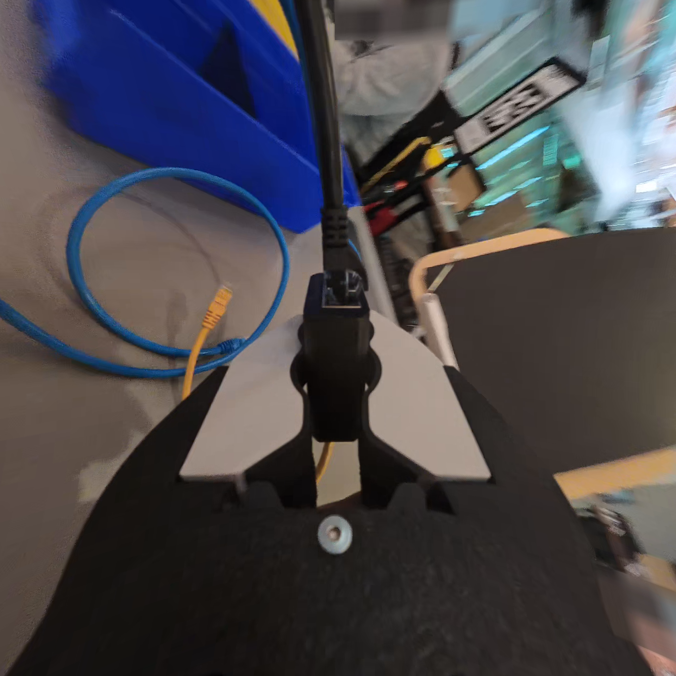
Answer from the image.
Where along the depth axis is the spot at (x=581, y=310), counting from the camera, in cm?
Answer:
37.5 centimeters
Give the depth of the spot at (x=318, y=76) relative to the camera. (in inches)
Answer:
2.7 inches
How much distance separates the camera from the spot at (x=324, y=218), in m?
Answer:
0.087 meters
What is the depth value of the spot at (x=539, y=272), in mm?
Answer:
390 millimeters
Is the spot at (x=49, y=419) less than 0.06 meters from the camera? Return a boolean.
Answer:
false
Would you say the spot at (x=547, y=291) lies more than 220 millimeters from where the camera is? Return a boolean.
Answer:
true
